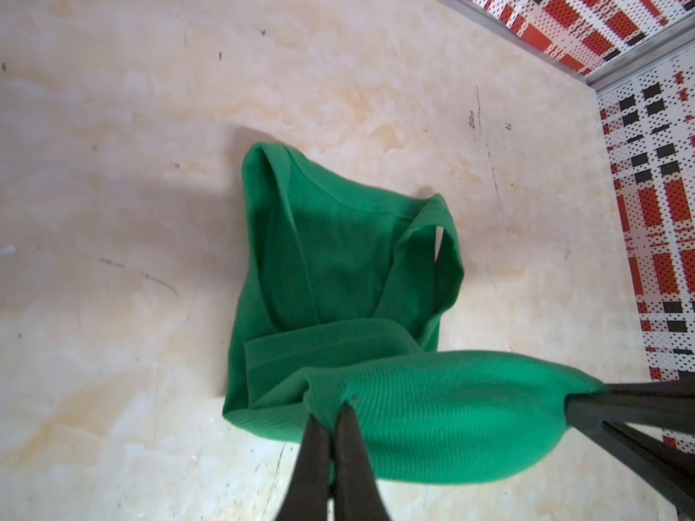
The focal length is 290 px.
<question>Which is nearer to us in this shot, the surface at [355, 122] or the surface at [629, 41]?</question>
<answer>the surface at [355, 122]</answer>
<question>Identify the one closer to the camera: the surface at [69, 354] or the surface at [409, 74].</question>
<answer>the surface at [69, 354]</answer>
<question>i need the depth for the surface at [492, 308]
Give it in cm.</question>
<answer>around 34.3 cm</answer>
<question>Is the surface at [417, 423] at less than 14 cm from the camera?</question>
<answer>yes</answer>
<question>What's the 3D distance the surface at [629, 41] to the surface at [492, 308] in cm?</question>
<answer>around 57.3 cm</answer>
